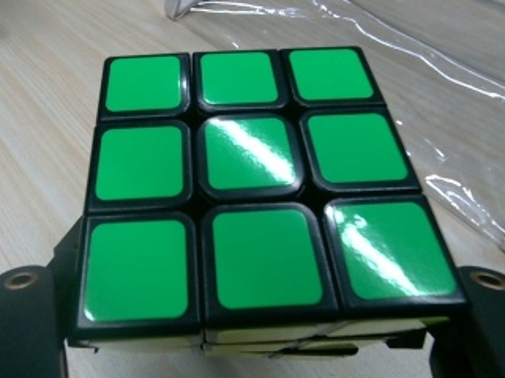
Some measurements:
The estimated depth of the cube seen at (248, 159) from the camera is 2.9in.
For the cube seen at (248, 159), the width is 0.9in.
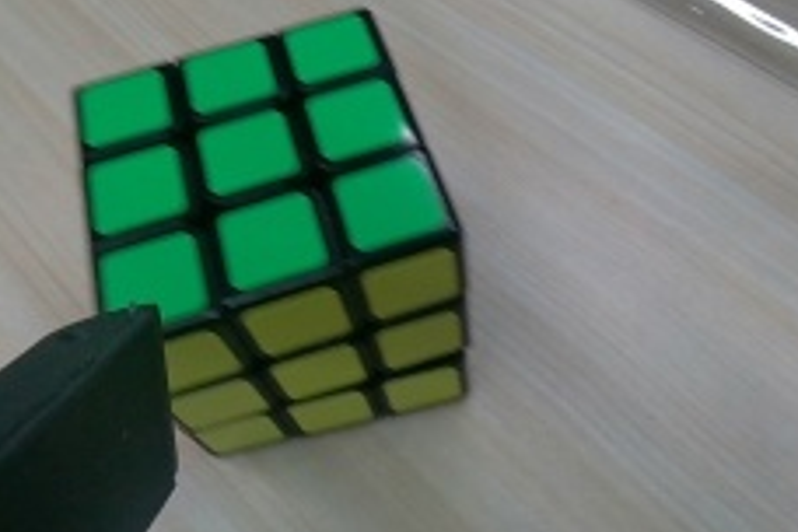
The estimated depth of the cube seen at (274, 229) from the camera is 4.6in.
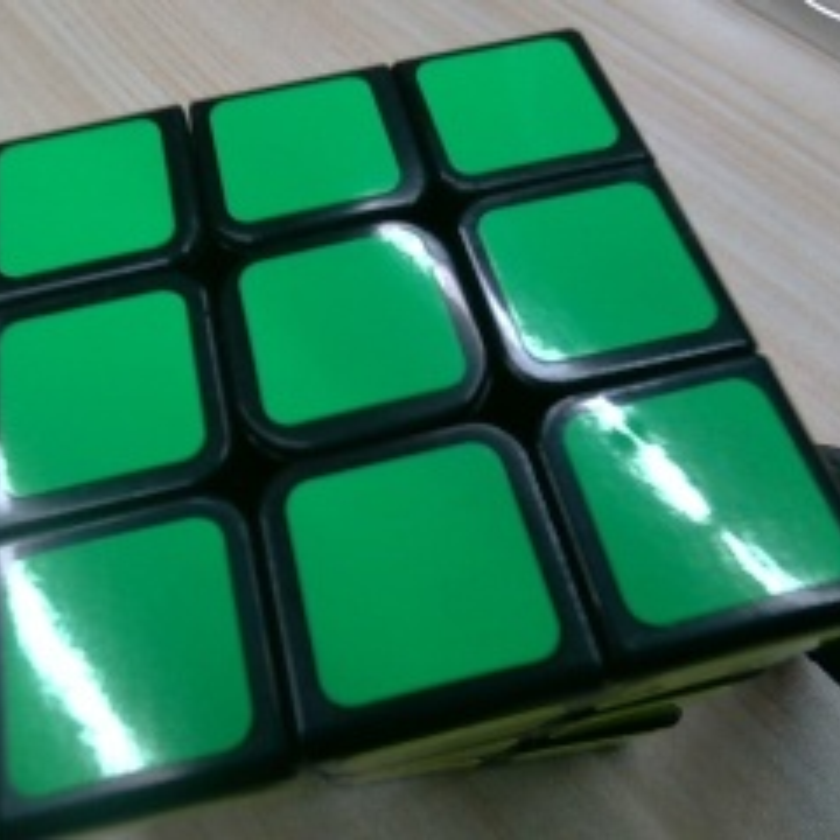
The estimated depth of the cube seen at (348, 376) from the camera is 2.0in.
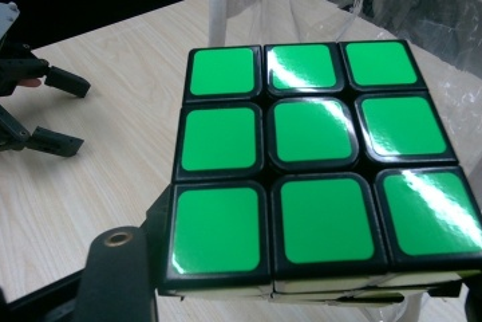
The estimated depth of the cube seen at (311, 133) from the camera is 2.9in.
